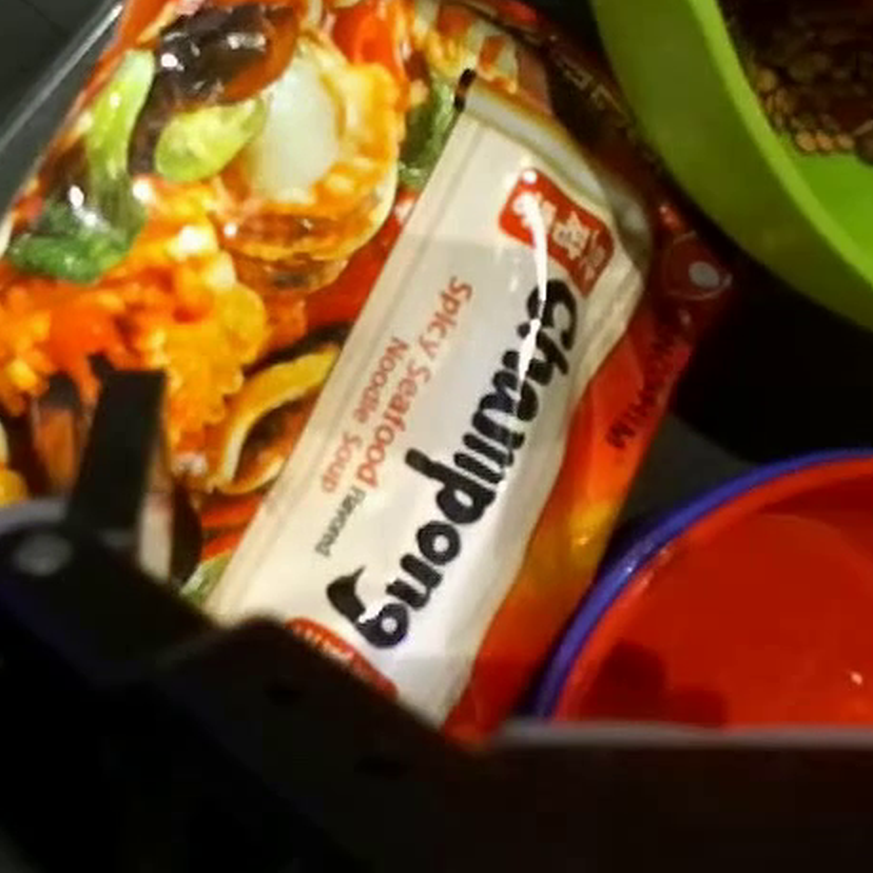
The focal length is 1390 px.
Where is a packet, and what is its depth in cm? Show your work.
Pixel: (347, 225)
Edges: (23, 192), (626, 486)
Size in the image = √((626 − 23)² + (486 − 192)²) = 671 px
Real size ≈ 12.4 cm
Distance = focal length × real size / size in the image = 1390 × 12.4 / 671 = 25.7 cm
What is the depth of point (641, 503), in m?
0.298
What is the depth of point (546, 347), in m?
0.249
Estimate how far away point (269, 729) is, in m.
0.087
